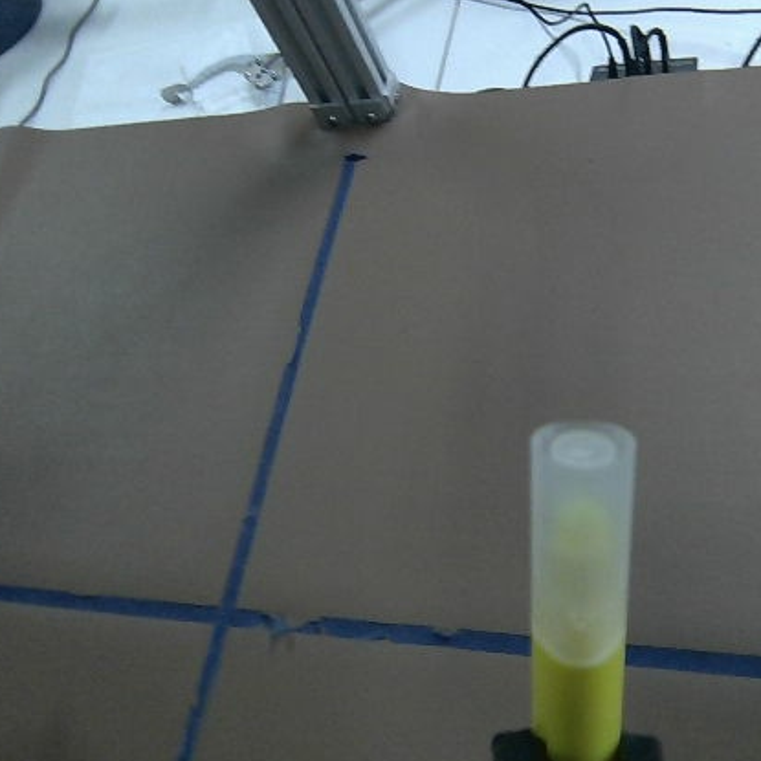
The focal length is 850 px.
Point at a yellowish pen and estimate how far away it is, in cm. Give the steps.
Location: (584, 461)
Endpoints: (532, 598), (626, 598)
Apparent span = 626 - 532 = 94 px
Actual span: about 1.7 cm
Distance from the camera = focal length * actual span / apparent span = 850 * 1.7 / 94 = 15.4 cm
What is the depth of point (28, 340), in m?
0.657
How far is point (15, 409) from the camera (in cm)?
61.9
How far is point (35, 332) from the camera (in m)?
0.660
